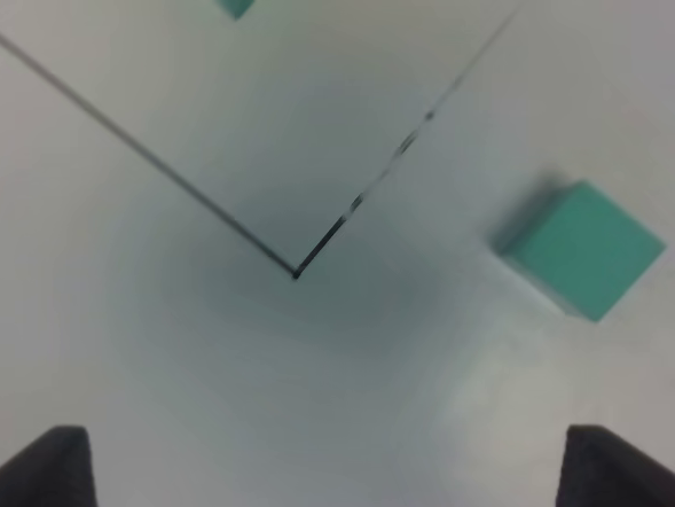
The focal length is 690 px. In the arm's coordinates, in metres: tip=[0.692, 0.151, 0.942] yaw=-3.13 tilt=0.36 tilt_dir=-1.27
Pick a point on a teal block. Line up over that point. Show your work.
Teal block: at (585, 251)
Going straight down, the gripper lands at: (366, 322)
Gap right in the picture ≈ 0.084 m
Gap up in the picture ≈ 0.031 m
Picture right, in the arm's axes = (cos(yaw), sin(yaw)) = (cos(-3.13), sin(-3.13)) = (-1.000, -0.012)
Picture up, in the arm's axes = (-sin(yaw), cos(yaw)) = (0.012, -1.000)
Move = gap right × picture right + gap up × picture up = 0.084 × (-1.000, -0.012) + 0.031 × (0.012, -1.000) = (-0.084, -0.032) m
Target = tip + move = (0.692, 0.151) + (-0.084, -0.032) = (0.608, 0.119) m
Length of the move = √((-0.084)² + (-0.032)²) = 0.090 m
Lined up already (within 0.02 m)? 0.090 ≥ 0.02, so no
